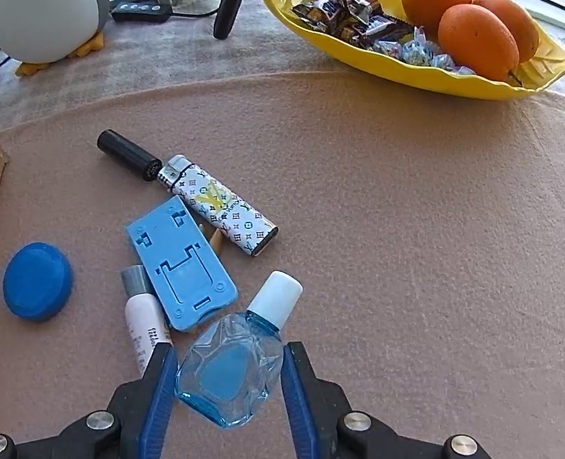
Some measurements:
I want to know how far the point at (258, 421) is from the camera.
About 16.4 cm from the camera.

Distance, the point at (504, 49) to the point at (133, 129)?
Best guess: 30.0 cm.

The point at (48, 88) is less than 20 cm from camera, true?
nope

